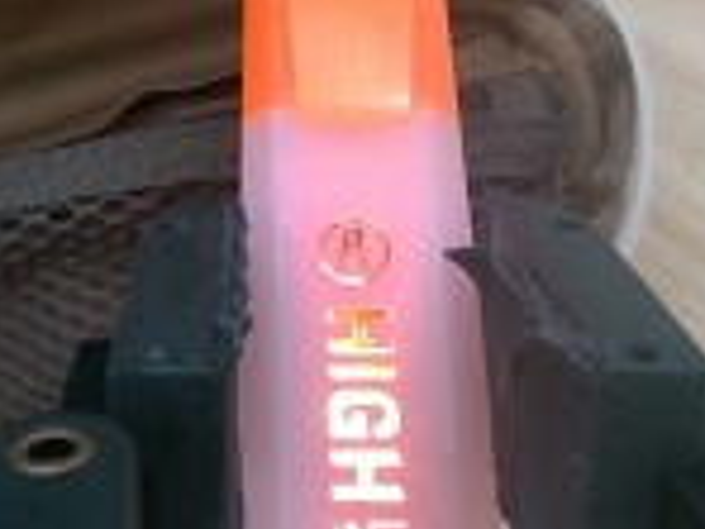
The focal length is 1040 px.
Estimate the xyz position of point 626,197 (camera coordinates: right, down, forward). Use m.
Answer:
(0.041, -0.010, 0.160)

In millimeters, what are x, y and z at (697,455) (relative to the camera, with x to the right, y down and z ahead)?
(24, 13, 74)

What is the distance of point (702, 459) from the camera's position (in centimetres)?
7.4

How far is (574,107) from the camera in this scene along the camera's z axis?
0.539 ft

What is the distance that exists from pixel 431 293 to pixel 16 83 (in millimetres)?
148

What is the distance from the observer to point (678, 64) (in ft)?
0.697

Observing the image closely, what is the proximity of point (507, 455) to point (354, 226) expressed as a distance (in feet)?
0.073

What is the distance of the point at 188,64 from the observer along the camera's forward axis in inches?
8.11

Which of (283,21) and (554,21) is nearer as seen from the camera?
(283,21)

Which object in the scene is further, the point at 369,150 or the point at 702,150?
the point at 702,150

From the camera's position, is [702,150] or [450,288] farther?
[702,150]

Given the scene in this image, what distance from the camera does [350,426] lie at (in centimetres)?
8.2

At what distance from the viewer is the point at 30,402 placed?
168 millimetres

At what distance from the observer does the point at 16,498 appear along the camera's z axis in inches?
2.51

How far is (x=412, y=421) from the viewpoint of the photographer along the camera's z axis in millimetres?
82

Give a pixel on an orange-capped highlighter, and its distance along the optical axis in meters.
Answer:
(359, 274), 0.087 meters

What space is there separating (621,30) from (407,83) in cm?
8.9
